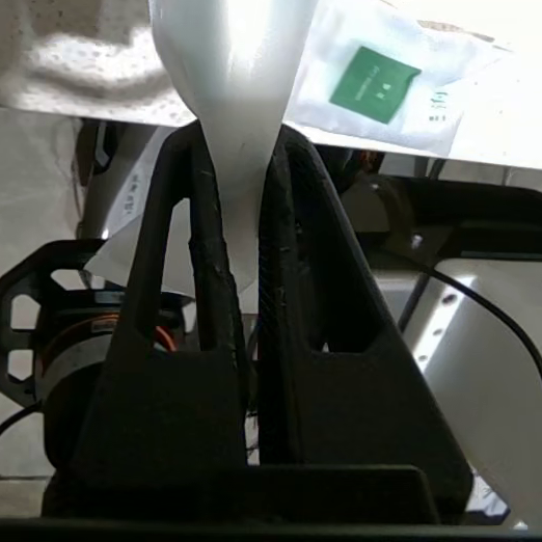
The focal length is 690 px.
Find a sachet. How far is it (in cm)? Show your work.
Pixel: (398, 80)
Edges: (373, 140), (418, 20)
Apparent size = sqrt((418 - 373)^2 + (140 - 20)^2) = 128 px
Actual size: about 5.4 cm
Distance = focal length * actual size / apparent size = 690 * 5.4 / 128 = 29.1 cm
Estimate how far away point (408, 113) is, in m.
0.286
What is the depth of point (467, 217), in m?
0.537
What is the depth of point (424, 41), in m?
0.269
